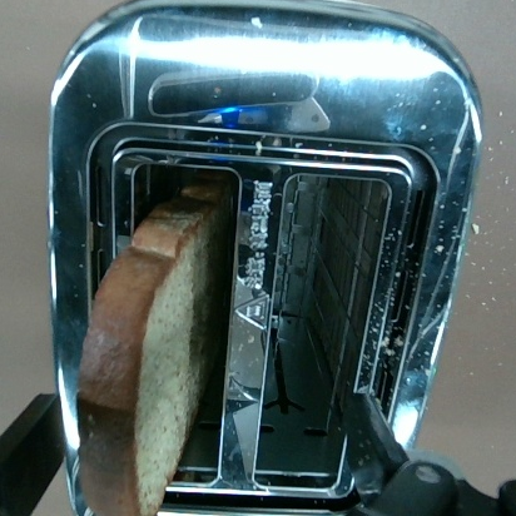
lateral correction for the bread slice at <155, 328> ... Left
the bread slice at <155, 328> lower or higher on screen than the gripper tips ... Higher
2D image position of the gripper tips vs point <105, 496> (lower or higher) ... Higher
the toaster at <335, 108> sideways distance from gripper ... Right 0.042 metres
